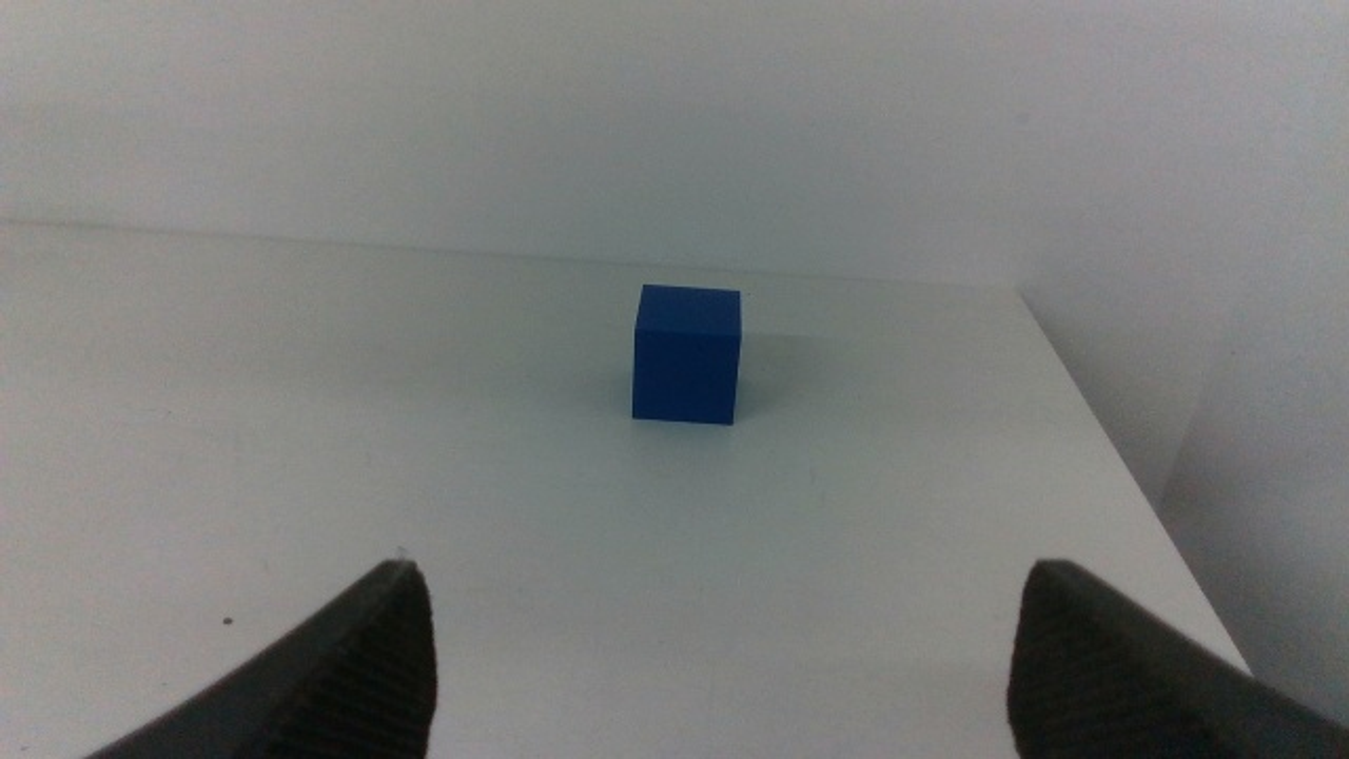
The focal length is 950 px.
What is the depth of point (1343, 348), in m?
0.546
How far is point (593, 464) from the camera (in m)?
0.441
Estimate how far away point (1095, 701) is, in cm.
9.8
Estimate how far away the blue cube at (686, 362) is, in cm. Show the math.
Real span: about 6.9 cm
Edges: (683, 422), (691, 288)
Span in pixels = sqrt((691 - 683)^2 + (422 - 288)^2) = 134 px
Depth = focal length * real span / span in pixels = 950 * 6.9 / 134 = 48.9 cm
